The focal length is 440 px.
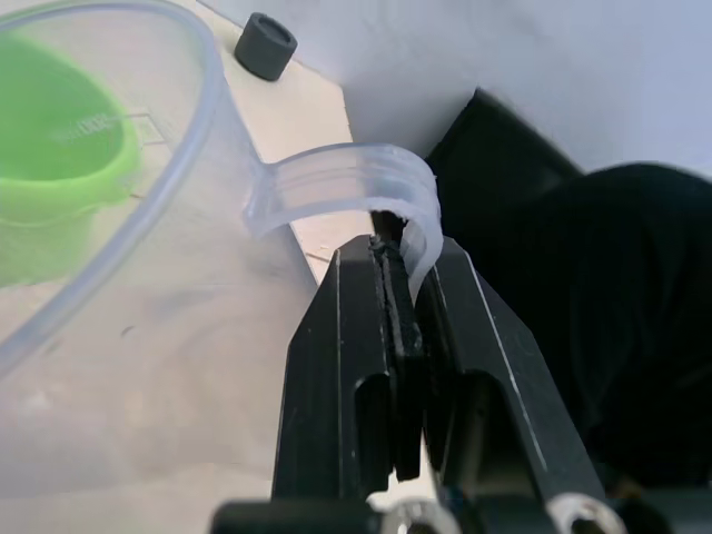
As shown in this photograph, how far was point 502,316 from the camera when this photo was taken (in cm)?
6.3

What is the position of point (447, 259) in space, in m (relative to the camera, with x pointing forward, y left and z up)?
(0.071, -0.015, 0.001)

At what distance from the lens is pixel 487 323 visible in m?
0.062

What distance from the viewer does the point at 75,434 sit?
0.186m

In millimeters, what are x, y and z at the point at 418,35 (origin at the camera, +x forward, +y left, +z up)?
(711, -103, 374)

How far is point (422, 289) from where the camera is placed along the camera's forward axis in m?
0.070

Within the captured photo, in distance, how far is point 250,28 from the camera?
517 mm

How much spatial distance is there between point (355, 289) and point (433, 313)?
0.012 meters

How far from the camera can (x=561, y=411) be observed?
0.059 metres

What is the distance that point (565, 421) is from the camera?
60mm

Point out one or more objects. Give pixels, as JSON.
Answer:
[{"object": "clear plastic cup", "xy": [335, 184]}]

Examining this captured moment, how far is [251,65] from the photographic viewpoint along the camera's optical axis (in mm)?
527
